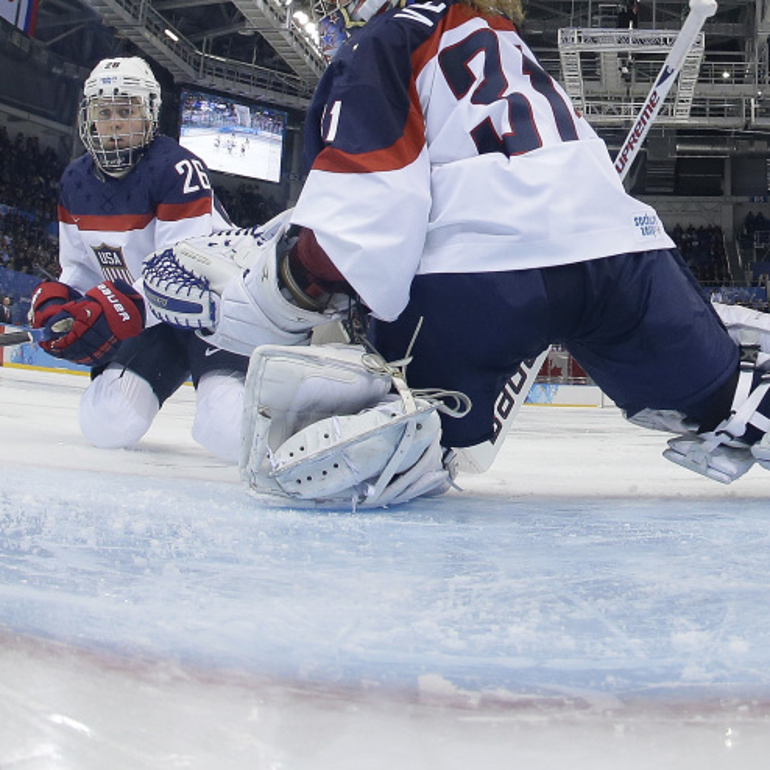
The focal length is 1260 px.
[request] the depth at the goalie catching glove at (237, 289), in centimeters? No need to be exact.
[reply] approximately 219 cm
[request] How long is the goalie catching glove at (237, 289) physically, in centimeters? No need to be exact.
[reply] approximately 37 cm
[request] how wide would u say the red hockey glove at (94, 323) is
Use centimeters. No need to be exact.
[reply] approximately 16 cm
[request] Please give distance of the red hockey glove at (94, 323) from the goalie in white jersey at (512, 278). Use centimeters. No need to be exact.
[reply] approximately 145 cm
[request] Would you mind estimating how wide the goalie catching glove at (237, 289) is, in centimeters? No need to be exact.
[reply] approximately 22 cm
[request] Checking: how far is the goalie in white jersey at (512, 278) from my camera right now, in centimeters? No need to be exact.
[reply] approximately 201 cm
